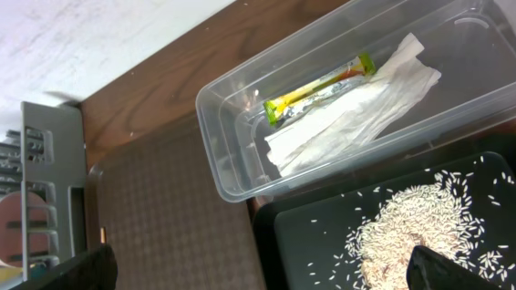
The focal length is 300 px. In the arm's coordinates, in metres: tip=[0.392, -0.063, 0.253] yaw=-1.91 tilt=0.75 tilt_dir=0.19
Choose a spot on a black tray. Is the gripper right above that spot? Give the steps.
Black tray: pixel (306, 245)
Where the gripper would land: (360, 238)
Offset right in the picture ≈ -0.061 m
Offset up in the picture ≈ -0.010 m
Picture right, in the arm's axes = (cos(yaw), sin(yaw)) = (cos(-1.91), sin(-1.91)) = (-0.333, -0.943)
Picture up, in the arm's axes = (-sin(yaw), cos(yaw)) = (0.943, -0.333)
Move = offset right × picture right + offset up × picture up = -0.061 × (-0.333, -0.943) + (-0.010) × (0.943, -0.333) = (0.011, 0.061) m
New position = tip + move = (0.392, -0.063) + (0.011, 0.061) = (0.403, -0.002) m
Length of the move = √(0.011² + 0.061²) = 0.062 m
Lined up (within 0.02 m)? 0.062 ≥ 0.02, so no
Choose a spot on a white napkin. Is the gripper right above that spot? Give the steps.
White napkin: pixel (343, 124)
Where the gripper would land: (360, 238)
Offset right in the picture ≈ -0.010 m
Offset up in the picture ≈ 0.128 m
Picture right, in the arm's axes = (cos(yaw), sin(yaw)) = (cos(-1.91), sin(-1.91)) = (-0.333, -0.943)
Picture up, in the arm's axes = (-sin(yaw), cos(yaw)) = (0.943, -0.333)
Move = offset right × picture right + offset up × picture up = -0.010 × (-0.333, -0.943) + 0.128 × (0.943, -0.333) = (0.124, -0.033) m
New position = tip + move = (0.392, -0.063) + (0.124, -0.033) = (0.516, -0.096) m
Length of the move = √(0.124² + (-0.033)²) = 0.128 m
Lined up (within 0.02 m)? 0.128 ≥ 0.02, so no
